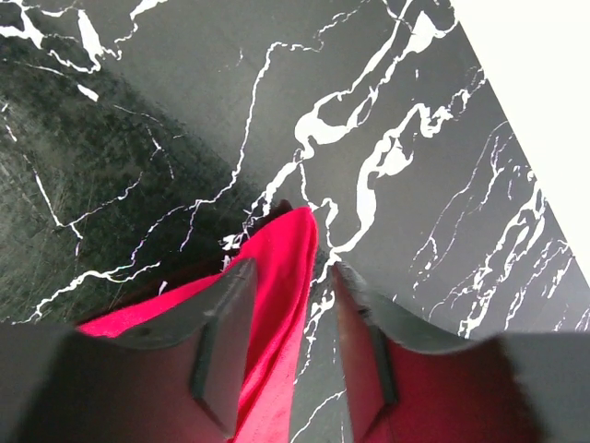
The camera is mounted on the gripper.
Camera-to-point at (x=405, y=147) range?
183 mm.
is the point at (x=408, y=284) behind the point at (x=49, y=319) depth-wise
True or false?
True.
Identify whichever of the point at (x=160, y=121) and the point at (x=423, y=198) lies farther from the camera.
The point at (x=423, y=198).
